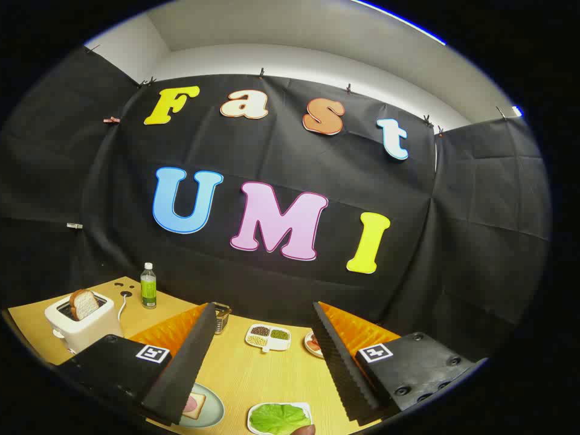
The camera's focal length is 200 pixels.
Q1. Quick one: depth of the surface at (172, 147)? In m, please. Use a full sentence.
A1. In this image, the depth of the surface at (172, 147) is roughly 0.751 m.

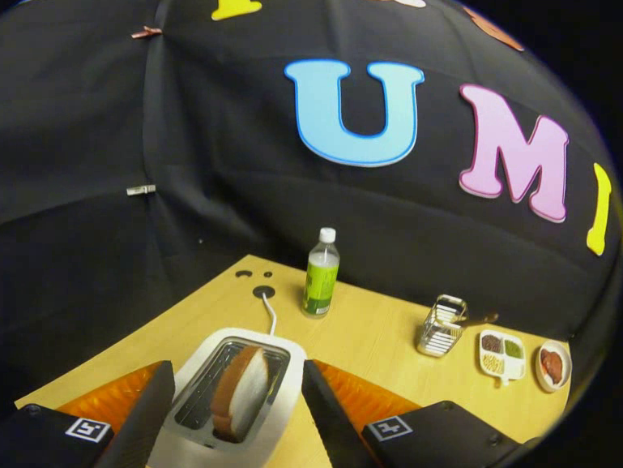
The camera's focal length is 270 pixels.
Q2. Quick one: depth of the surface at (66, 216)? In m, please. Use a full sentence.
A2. In this image, the depth of the surface at (66, 216) is roughly 0.485 m.

